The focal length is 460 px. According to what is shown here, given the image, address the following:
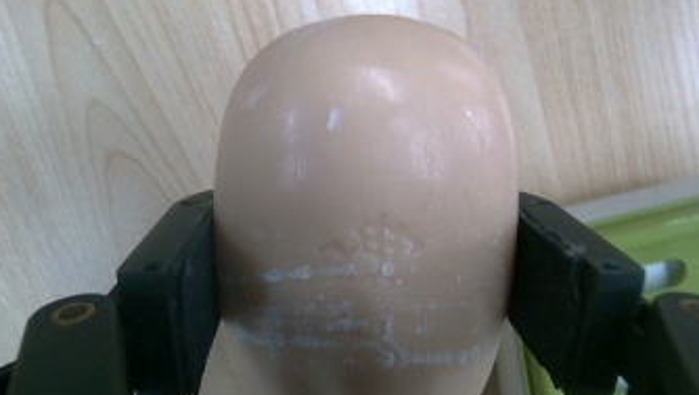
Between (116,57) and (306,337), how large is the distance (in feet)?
0.328

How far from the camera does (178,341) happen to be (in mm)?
66

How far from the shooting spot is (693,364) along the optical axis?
0.184ft

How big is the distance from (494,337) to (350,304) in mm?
30

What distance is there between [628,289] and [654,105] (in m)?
0.110

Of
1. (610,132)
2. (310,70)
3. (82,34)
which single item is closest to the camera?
(310,70)

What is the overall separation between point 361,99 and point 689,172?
0.142 m

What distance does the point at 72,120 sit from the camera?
0.421 feet

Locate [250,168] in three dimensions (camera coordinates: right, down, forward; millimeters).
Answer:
(-17, -5, 77)

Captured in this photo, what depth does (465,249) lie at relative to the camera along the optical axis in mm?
79

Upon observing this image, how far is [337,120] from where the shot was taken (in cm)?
7.2

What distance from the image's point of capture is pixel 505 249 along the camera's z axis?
84mm

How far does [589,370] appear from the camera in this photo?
72 millimetres

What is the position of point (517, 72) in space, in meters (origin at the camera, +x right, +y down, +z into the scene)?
(0.052, -0.039, 0.144)

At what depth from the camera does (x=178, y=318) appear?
0.066m

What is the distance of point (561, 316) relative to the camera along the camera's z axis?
0.075 meters

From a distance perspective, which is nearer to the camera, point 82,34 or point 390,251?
point 390,251

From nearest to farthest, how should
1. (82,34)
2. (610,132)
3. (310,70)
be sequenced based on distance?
1. (310,70)
2. (82,34)
3. (610,132)

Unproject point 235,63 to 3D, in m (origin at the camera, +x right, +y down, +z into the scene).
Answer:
(-0.033, -0.039, 0.132)

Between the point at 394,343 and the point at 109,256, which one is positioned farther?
the point at 109,256

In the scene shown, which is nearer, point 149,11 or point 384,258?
point 384,258

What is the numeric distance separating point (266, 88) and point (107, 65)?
7.8cm

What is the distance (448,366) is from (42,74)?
0.430 feet
